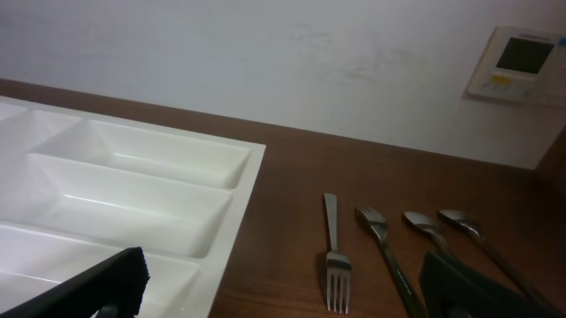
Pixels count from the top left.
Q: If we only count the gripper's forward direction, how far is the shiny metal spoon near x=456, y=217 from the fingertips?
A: 27.2 cm
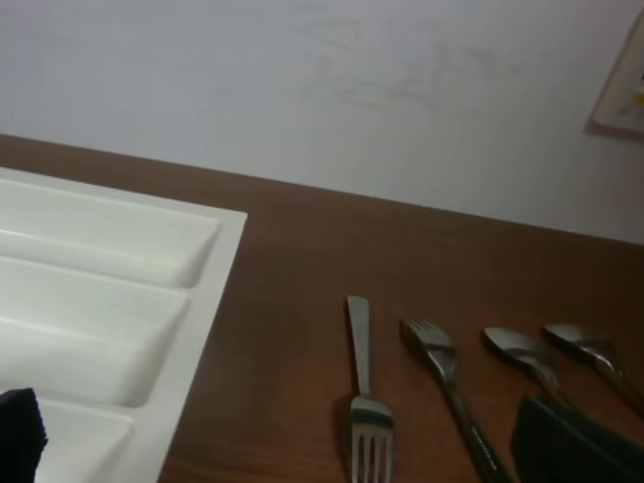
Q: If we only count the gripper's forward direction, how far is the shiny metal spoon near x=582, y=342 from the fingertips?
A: 26.6 cm
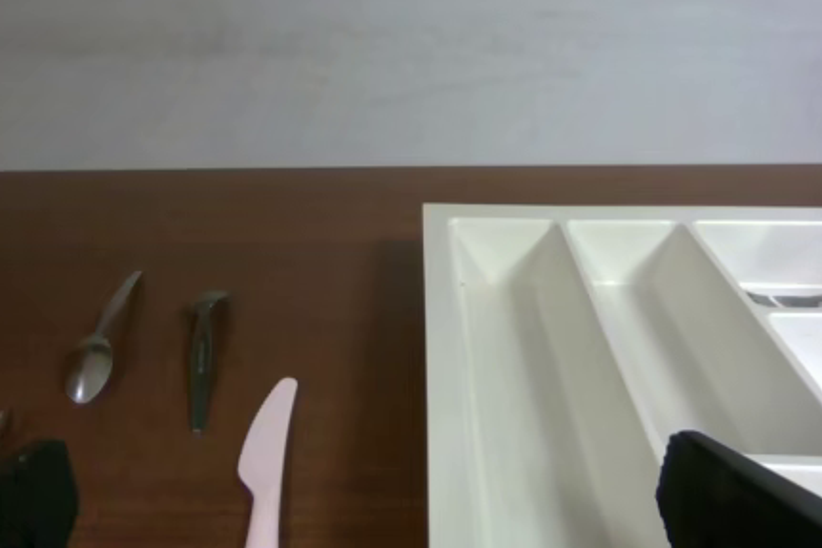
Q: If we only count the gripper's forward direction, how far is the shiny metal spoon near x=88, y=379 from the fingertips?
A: 21.2 cm
